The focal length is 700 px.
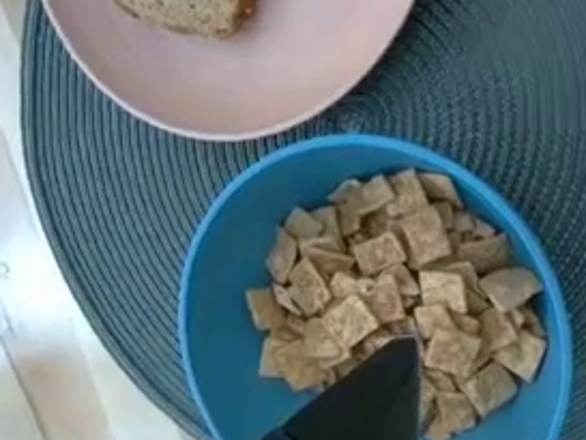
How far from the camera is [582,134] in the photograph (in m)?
0.263

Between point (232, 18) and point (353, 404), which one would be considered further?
point (232, 18)

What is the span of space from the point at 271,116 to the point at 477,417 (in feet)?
0.504

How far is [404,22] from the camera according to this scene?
0.265 metres

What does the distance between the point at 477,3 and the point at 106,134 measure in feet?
0.651

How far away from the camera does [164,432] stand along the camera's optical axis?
0.391m

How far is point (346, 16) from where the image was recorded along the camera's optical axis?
0.300 metres

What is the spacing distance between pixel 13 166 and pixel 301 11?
192 mm

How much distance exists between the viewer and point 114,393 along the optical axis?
404mm

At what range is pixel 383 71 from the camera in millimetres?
302

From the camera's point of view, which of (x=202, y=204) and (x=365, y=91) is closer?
(x=365, y=91)

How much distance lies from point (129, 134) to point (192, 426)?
0.500 feet

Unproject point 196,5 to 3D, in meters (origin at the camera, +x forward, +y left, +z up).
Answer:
(0.318, 0.039, 0.092)

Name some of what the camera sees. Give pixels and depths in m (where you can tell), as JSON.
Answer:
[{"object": "pink plate", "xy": [224, 59], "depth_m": 0.330}, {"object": "blue bowl", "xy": [374, 338]}]

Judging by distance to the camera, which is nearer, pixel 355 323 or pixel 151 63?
pixel 355 323

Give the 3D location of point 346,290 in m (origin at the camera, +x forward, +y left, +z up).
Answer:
(0.278, -0.022, -0.028)

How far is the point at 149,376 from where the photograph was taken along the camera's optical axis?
1.276ft

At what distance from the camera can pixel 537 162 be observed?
27.3 centimetres
